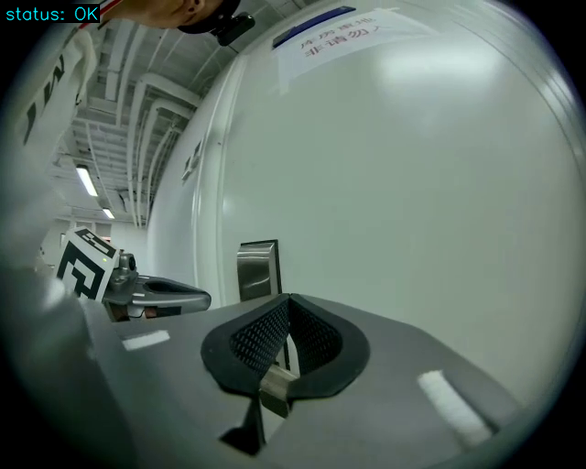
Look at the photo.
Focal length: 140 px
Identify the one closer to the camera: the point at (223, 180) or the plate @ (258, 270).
the plate @ (258, 270)
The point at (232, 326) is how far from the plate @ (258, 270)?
~10.4 cm
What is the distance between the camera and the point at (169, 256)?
~54.2 cm
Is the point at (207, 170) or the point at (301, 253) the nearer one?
the point at (301, 253)
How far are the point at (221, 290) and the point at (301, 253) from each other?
~19.1 cm
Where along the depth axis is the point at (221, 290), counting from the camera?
~23.0 cm
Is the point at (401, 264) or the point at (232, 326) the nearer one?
the point at (232, 326)
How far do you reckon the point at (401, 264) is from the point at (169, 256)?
~83.3 cm
